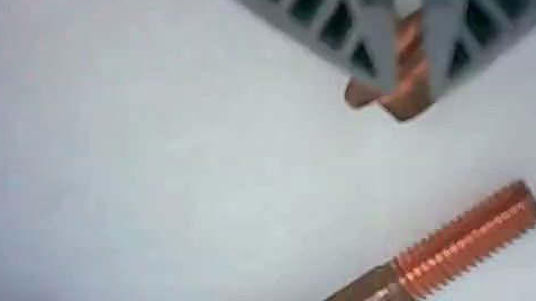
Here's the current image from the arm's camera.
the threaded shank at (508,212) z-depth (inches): 2.1
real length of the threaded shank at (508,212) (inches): 0.6
